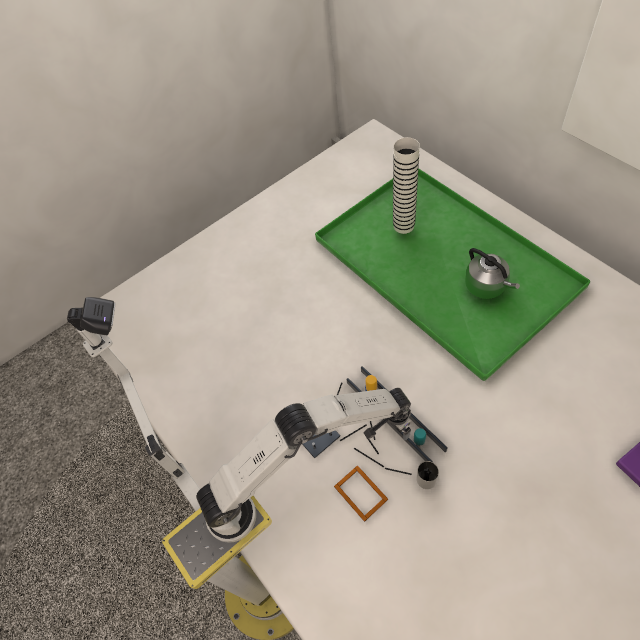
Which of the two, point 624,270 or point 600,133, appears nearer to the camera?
point 600,133

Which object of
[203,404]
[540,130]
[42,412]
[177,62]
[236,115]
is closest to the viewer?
[203,404]

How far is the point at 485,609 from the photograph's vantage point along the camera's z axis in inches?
61.54

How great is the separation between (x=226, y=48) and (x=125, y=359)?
1692mm

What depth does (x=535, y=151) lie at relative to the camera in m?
2.499

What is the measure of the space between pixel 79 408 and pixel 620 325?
8.469 ft

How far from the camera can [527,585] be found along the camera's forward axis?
5.199 feet

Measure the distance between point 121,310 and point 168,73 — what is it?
1225 mm

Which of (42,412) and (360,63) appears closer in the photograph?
(42,412)

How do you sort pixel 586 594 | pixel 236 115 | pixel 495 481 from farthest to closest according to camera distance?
pixel 236 115 → pixel 495 481 → pixel 586 594

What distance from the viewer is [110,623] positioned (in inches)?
90.72

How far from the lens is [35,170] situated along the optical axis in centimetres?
252.6

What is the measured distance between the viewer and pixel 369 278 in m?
2.191

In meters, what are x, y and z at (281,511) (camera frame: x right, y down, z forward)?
(-0.126, 0.625, 1.774)

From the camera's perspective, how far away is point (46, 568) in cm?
245.5

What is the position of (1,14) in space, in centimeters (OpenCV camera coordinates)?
(-121.4, -116.5, 207.1)

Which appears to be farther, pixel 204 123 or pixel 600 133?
pixel 204 123

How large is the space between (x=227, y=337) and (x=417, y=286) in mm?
789

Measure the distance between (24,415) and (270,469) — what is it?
219.3cm

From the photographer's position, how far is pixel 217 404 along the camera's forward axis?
2008 millimetres

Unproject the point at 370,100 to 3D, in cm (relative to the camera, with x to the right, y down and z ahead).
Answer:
(30.2, -131.3, 324.8)

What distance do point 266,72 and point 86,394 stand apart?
2027 mm

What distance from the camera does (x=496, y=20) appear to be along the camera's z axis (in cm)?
224.6
